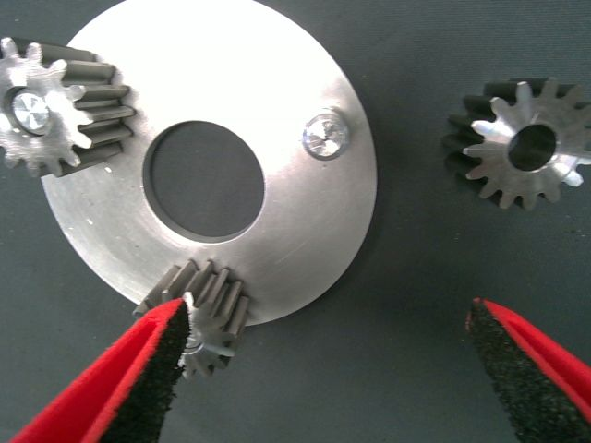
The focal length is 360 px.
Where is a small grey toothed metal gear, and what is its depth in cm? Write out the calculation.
Position in the image: (62, 111)
Endpoints: (66, 47), (66, 173)
Span in the image = 173 − 47 = 126 px
True span ≈ 3.9 cm
Depth = focal length × true span / span in the image = 360 × 3.9 / 126 = 11.1 cm
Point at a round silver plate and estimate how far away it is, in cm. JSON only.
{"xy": [228, 64], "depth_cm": 12.2}
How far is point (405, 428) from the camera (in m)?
0.190
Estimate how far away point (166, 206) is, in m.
0.151
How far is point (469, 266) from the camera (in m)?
0.152
